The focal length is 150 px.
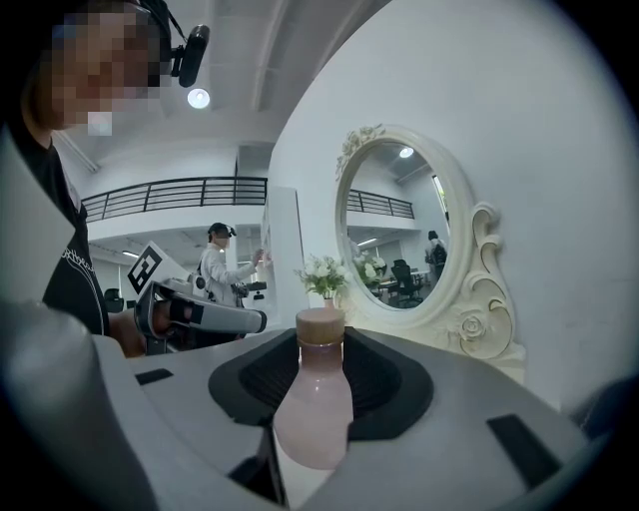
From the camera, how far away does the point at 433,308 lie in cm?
30.1

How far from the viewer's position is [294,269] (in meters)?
1.22

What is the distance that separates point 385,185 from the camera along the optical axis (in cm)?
48.2

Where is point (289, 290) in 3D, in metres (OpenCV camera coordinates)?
(-0.243, 0.285, 1.176)

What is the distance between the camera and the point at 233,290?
1.37 meters

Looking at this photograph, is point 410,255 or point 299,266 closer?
point 410,255

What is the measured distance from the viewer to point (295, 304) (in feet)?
3.85

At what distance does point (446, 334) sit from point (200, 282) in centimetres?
50.7

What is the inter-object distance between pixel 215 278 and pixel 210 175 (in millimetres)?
3501

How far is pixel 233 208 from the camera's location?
10.563 ft

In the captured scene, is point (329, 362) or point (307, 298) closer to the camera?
point (329, 362)

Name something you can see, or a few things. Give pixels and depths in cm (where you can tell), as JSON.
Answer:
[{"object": "pink bottle", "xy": [314, 399]}, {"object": "tan cap", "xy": [320, 326], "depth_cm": 9.0}]

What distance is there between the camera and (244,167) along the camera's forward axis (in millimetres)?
3592

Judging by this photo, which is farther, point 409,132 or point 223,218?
point 223,218

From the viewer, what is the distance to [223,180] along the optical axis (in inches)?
127.49

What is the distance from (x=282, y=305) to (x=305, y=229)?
63.3cm

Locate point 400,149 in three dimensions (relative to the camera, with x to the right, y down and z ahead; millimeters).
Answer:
(245, -320, 369)

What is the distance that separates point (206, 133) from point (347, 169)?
5106mm
